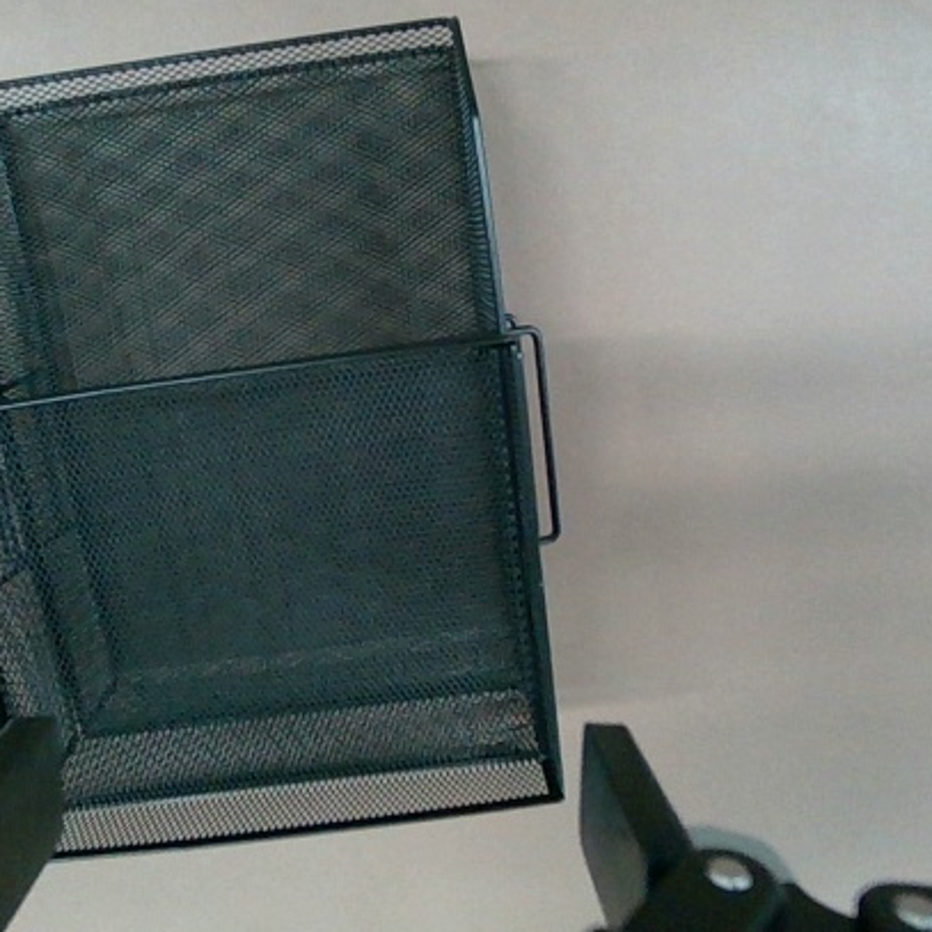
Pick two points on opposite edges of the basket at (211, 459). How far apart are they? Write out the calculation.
Real span ≈ 37.5 cm
Opposite edges: (166, 59), (274, 833)
Span in the image = √((274 − 166)² + (833 − 59)²) = 781 px
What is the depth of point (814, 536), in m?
0.502
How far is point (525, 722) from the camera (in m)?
0.425
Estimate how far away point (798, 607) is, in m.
0.511
